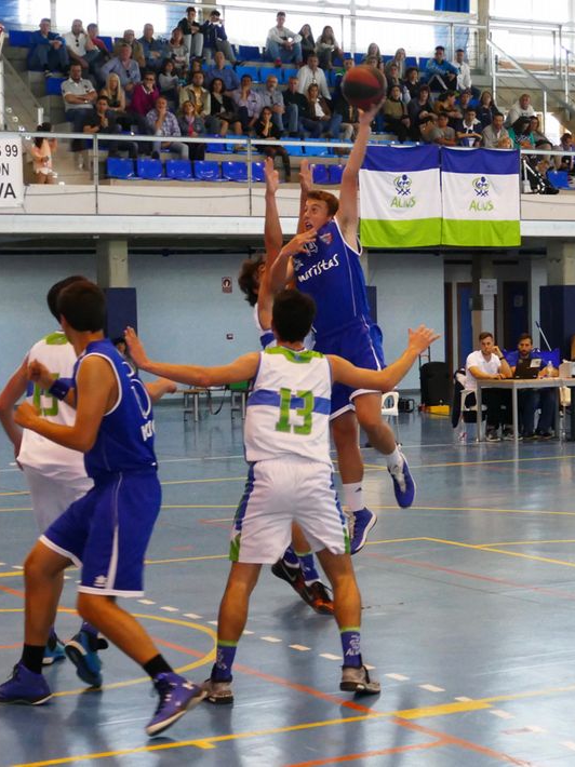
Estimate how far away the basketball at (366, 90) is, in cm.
814.8
